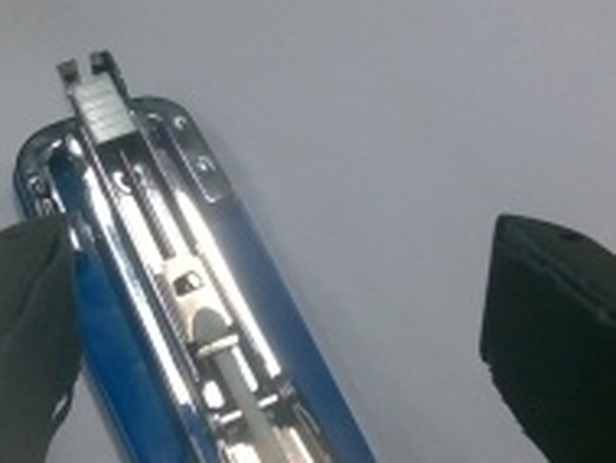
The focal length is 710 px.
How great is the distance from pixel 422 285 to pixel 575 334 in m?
0.12

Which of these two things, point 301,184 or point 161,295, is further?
point 301,184

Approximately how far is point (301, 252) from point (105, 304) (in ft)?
0.19

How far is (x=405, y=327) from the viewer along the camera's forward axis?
19.2cm

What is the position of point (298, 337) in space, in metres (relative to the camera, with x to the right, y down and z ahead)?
(-0.003, 0.026, 0.177)

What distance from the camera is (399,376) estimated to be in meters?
0.18

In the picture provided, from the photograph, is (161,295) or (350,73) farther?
(350,73)

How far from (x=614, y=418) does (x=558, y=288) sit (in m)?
0.01

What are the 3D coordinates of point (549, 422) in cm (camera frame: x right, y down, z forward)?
(2.9, 2.3, 9.0)

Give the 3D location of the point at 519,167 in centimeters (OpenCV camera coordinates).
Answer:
(6.4, -2.0, 22.7)

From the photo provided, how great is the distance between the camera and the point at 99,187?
17.8 cm

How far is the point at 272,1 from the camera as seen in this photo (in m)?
0.27

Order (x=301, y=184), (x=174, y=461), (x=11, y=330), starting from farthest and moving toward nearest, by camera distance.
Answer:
(x=301, y=184) > (x=174, y=461) > (x=11, y=330)

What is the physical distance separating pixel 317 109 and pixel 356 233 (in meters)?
0.05

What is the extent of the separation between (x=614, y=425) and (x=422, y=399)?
105 mm

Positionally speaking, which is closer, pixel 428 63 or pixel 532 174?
pixel 532 174

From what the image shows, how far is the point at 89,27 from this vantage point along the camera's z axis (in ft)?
0.82

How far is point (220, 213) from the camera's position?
190mm

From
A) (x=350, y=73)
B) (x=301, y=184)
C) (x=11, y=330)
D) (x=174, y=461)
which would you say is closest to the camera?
(x=11, y=330)

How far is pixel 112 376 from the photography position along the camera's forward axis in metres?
0.17

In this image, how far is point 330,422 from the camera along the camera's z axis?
0.470 ft

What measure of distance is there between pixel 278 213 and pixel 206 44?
0.257 feet

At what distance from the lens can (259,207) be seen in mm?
211
